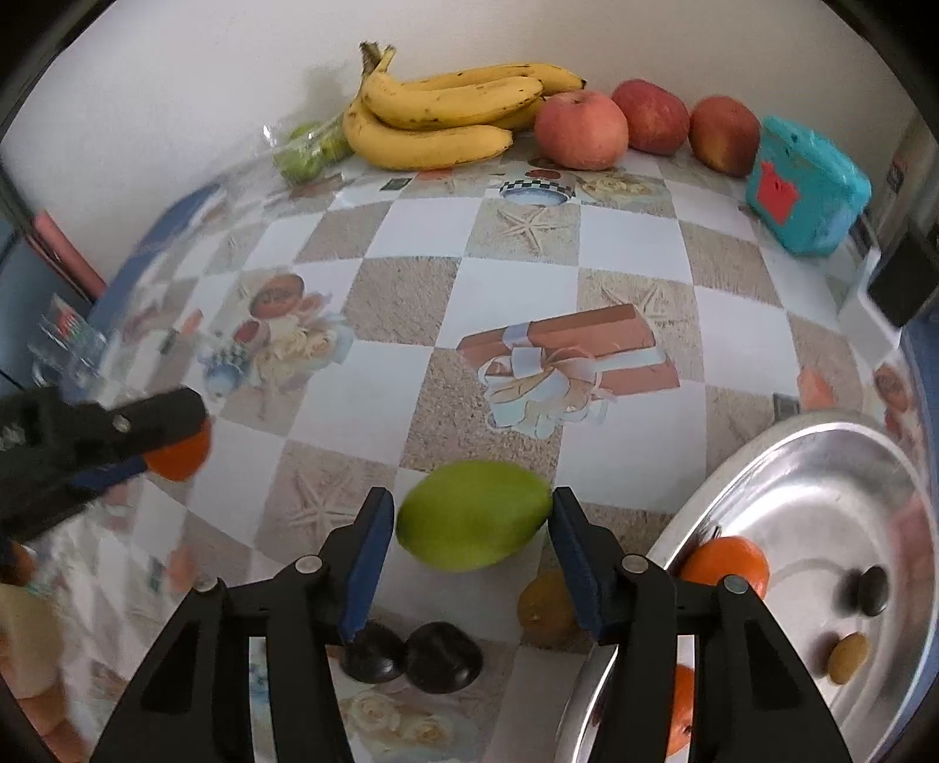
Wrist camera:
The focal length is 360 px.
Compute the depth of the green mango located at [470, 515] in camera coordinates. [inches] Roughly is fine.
4in.
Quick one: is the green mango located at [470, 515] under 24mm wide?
No.
